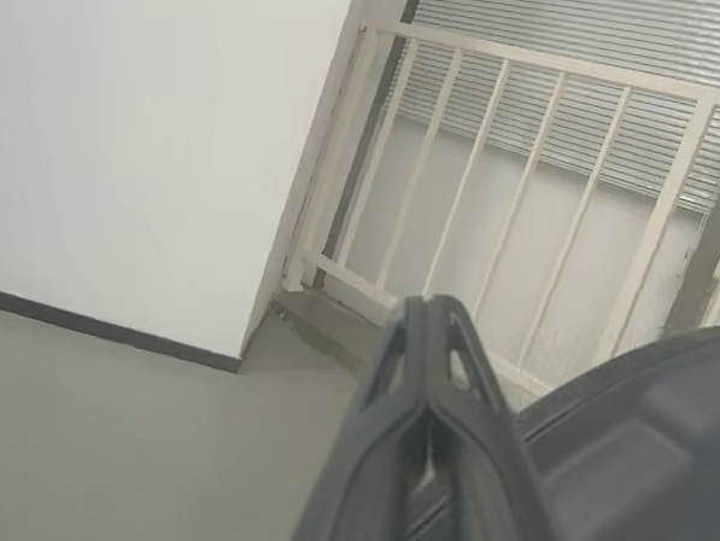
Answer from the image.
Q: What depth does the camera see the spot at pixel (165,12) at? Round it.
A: 1.32m
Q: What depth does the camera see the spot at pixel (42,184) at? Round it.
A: 1.40m
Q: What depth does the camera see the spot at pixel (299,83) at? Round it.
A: 1.38m
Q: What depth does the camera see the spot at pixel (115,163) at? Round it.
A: 1.40m
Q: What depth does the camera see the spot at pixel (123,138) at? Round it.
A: 1.39m
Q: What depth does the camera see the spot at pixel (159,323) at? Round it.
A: 1.50m
